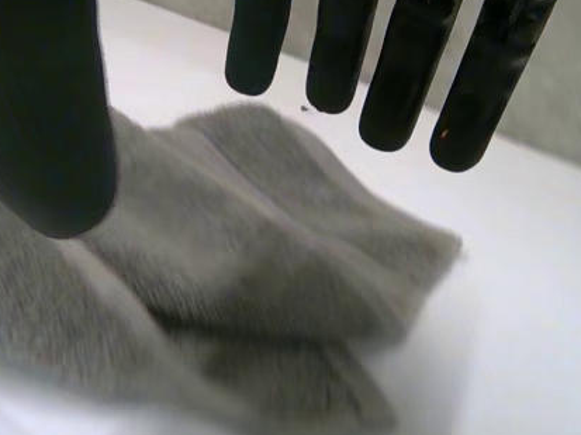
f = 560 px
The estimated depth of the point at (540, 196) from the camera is 47.3 cm.
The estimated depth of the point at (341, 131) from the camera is 49.8 cm.
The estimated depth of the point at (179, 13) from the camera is 71.1 cm.
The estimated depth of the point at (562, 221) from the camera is 44.0 cm.
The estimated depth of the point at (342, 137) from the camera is 48.8 cm.
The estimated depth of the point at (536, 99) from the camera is 57.8 cm.
